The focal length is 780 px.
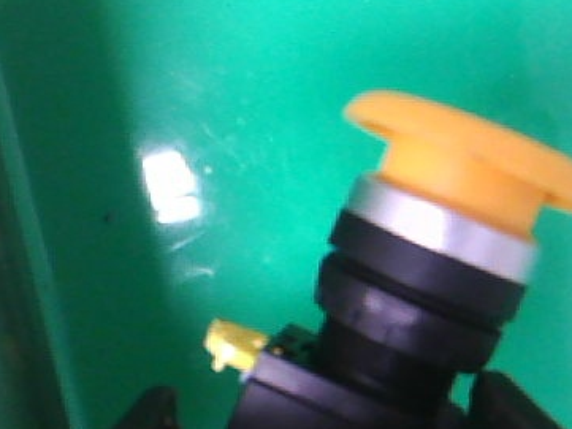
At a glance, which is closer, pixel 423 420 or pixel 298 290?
pixel 423 420

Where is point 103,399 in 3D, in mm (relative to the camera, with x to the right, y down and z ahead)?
(-40, 41, 175)

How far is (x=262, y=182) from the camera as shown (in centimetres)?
17.3

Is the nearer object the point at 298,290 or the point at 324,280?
the point at 324,280

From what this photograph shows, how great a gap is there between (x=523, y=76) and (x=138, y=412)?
11.5 centimetres

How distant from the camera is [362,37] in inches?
6.76

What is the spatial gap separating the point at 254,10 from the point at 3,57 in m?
0.054

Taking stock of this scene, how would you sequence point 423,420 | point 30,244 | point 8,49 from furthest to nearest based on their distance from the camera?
point 8,49 > point 30,244 > point 423,420

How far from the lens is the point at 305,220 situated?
17.4cm

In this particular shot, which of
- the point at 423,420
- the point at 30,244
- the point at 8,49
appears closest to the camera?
the point at 423,420

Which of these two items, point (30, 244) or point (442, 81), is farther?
point (442, 81)

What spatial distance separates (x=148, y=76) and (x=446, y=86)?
65 mm

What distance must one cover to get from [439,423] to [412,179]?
33 millimetres

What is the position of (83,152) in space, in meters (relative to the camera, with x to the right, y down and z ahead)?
(-0.044, -0.013, 0.171)

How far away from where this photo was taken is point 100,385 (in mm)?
174

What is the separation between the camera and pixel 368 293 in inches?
4.04

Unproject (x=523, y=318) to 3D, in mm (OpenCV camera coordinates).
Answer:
(55, 24, 178)

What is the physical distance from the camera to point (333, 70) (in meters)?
0.172

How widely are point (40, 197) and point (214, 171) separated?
3.8 centimetres

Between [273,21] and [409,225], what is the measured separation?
8.4 cm

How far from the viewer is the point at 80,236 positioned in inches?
6.78

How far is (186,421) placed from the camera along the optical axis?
175mm

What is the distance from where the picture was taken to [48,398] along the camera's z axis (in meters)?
0.120
